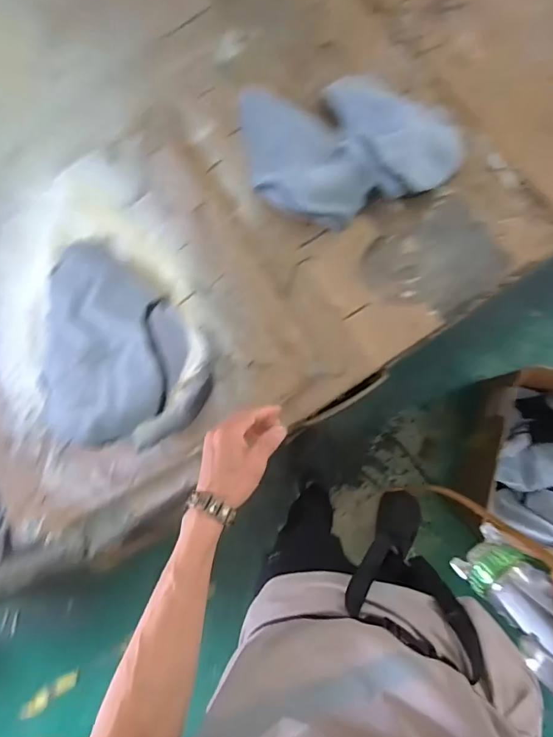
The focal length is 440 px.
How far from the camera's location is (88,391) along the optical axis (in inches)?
21.59

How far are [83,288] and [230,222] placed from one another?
256mm

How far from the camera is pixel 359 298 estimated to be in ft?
2.30

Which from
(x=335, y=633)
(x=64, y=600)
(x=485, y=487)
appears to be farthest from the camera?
(x=64, y=600)

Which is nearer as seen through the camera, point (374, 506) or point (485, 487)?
point (485, 487)

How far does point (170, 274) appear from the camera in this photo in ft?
2.43

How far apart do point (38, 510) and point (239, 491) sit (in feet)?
1.56

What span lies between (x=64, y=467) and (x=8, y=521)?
0.15 meters

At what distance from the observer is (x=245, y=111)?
30.45 inches

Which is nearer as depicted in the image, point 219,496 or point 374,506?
point 219,496

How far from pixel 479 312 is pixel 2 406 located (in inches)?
49.77

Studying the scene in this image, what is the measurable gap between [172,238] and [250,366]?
0.27 m

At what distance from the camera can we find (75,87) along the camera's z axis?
818 mm

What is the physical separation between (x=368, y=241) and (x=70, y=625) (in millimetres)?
1646

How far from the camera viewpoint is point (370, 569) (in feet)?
1.74

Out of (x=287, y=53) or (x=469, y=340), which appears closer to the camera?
(x=287, y=53)

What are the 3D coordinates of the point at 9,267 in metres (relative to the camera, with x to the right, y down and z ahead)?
(-0.479, -0.182, 0.783)

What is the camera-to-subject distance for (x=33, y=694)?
5.145ft

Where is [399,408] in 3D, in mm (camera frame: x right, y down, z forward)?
(390, 127, 1386)

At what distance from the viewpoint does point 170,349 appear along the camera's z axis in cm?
56.8

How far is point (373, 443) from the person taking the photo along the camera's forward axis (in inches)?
55.32

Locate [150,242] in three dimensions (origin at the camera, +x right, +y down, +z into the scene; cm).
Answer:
(-21.7, -21.8, 75.4)

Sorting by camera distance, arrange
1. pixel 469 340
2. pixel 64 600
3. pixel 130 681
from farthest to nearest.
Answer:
pixel 64 600
pixel 469 340
pixel 130 681
